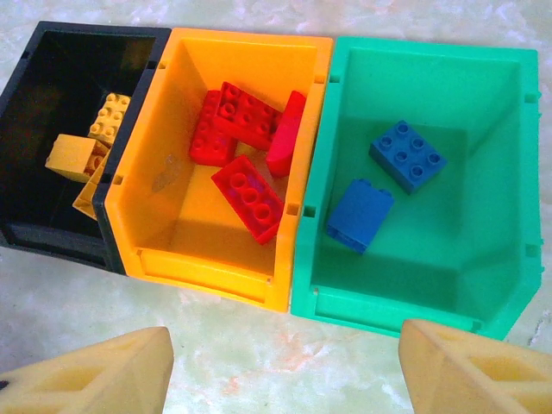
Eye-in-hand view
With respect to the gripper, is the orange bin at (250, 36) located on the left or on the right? left
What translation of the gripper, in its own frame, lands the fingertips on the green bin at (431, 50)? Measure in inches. right: 3.7 / up: 2.9 / forward: 6.3
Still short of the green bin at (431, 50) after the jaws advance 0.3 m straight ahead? No
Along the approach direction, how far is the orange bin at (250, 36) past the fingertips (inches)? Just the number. 7.6
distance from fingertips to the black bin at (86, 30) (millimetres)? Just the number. 285
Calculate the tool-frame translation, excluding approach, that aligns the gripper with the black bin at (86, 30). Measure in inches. left: 6.0 / up: 3.5
